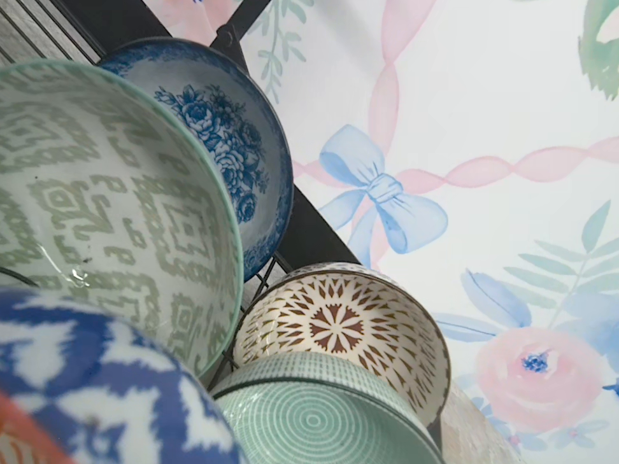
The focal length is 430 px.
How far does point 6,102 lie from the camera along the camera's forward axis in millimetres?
136

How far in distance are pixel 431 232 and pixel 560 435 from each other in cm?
29.6

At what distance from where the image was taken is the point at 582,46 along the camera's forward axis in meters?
0.365

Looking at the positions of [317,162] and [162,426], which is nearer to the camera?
[162,426]

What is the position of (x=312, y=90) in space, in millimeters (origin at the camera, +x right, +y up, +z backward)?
(-1, 122, -405)

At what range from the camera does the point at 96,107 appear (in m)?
0.152

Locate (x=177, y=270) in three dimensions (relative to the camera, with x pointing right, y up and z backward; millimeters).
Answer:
(-60, -16, -184)

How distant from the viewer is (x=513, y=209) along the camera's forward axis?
42.9 cm

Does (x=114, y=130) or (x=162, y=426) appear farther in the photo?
(x=114, y=130)

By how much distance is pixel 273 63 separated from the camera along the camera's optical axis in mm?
398

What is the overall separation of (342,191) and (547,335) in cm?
26.0

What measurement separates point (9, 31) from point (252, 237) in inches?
8.19

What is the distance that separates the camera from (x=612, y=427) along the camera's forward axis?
522 millimetres

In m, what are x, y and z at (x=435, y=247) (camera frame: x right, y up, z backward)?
(0.124, -0.016, -0.458)

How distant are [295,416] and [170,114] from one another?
13.6 cm

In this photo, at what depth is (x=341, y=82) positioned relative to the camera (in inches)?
15.71

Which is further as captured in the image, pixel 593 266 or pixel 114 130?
pixel 593 266

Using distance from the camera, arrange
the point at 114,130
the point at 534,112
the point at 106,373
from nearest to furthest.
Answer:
the point at 106,373 → the point at 114,130 → the point at 534,112

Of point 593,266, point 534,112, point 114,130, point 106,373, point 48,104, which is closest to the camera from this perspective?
point 106,373

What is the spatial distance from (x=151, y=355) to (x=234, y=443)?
0.063 ft

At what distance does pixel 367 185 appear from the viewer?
0.438m

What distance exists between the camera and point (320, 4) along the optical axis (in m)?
0.374
